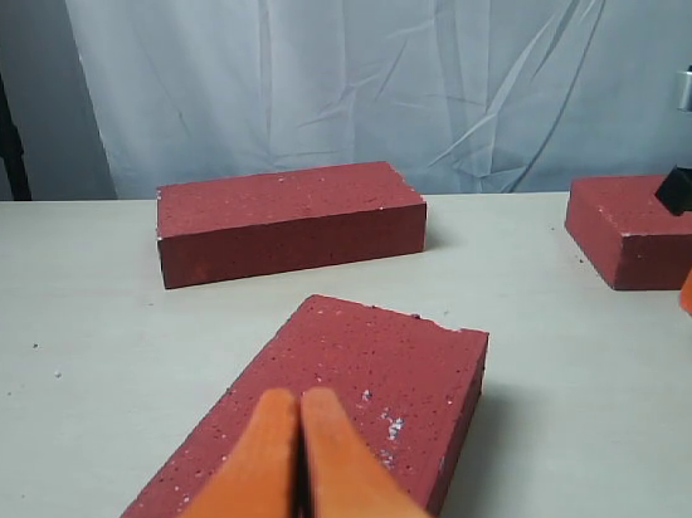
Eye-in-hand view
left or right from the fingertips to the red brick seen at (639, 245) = right
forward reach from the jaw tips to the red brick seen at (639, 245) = 14 in
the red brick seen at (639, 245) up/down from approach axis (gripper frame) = down 3 in
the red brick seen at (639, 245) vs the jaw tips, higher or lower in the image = higher
